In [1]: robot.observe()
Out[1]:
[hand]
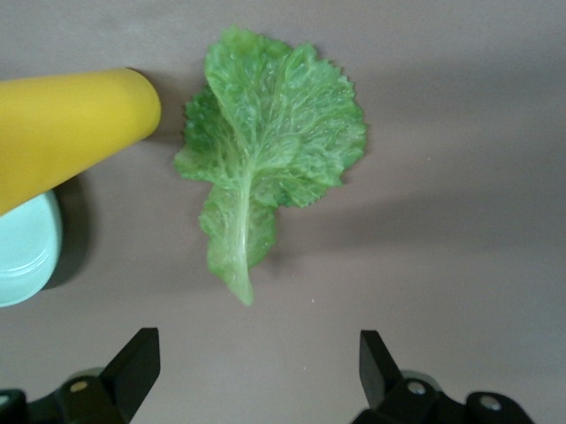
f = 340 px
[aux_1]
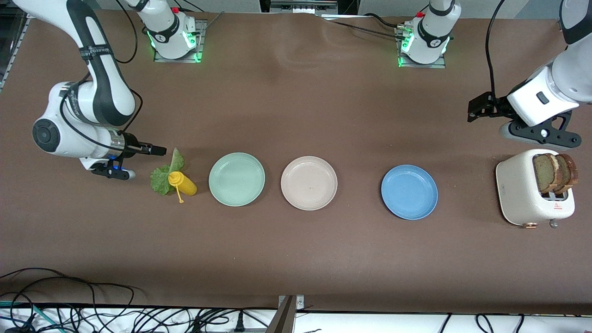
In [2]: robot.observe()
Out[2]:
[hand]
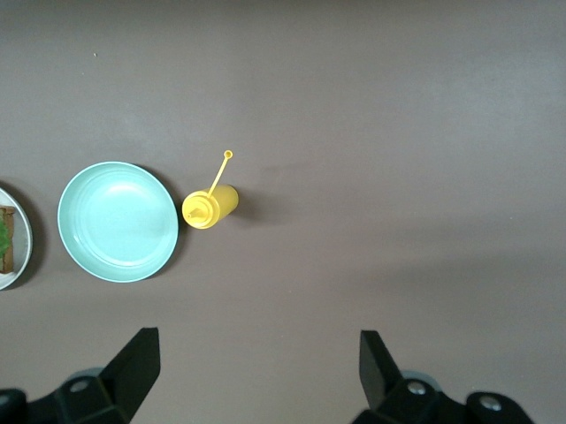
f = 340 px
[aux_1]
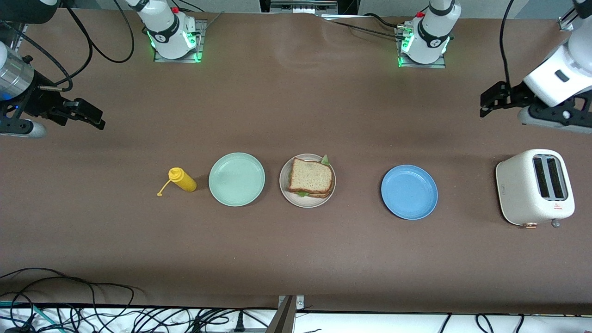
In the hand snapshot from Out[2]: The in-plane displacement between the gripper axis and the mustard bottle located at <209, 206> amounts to 8 cm left and 4 cm up.
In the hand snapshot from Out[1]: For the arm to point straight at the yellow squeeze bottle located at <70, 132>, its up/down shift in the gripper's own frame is 10 cm up.
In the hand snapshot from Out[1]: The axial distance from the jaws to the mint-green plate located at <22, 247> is 13 cm.
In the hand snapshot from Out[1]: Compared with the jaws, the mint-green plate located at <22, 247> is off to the left.
